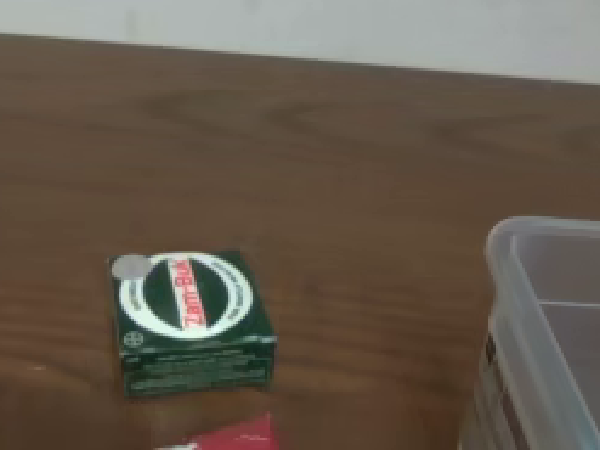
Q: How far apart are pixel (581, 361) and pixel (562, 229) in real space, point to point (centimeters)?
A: That's roughly 6.4 cm.
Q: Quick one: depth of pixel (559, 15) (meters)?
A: It's roughly 0.609 m from the lens.
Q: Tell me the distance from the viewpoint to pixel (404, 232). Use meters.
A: Roughly 0.445 m.
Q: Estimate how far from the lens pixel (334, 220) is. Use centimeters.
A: Pixel (334, 220) sits about 44.5 cm away.
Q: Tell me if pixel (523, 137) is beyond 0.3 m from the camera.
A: yes
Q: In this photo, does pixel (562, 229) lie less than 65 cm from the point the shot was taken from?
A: yes
